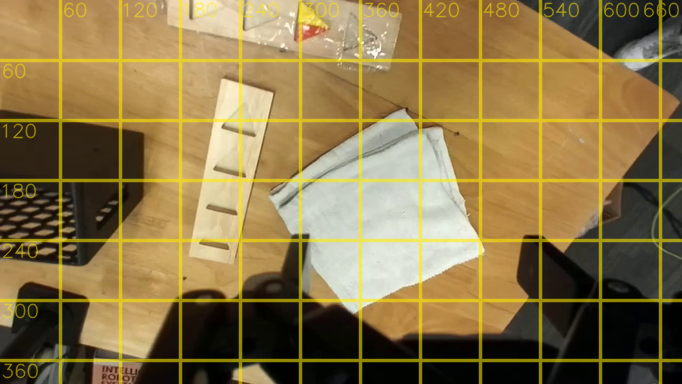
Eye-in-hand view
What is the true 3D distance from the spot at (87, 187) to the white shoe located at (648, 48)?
156.4 centimetres
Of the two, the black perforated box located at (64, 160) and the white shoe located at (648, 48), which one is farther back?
the white shoe
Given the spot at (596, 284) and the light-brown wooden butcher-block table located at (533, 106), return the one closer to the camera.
the spot at (596, 284)
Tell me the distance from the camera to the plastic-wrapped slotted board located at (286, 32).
37.2 centimetres
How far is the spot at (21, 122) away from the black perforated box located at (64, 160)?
9.6 centimetres
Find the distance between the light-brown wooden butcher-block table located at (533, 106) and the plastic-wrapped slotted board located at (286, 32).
28.6 centimetres
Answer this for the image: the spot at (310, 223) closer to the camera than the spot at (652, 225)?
yep
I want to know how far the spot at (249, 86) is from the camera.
39.2 centimetres
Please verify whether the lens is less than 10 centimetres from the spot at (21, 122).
nope
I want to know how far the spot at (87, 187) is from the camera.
30.5 centimetres
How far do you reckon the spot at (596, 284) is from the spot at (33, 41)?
47.4 centimetres
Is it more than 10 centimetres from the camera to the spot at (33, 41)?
yep
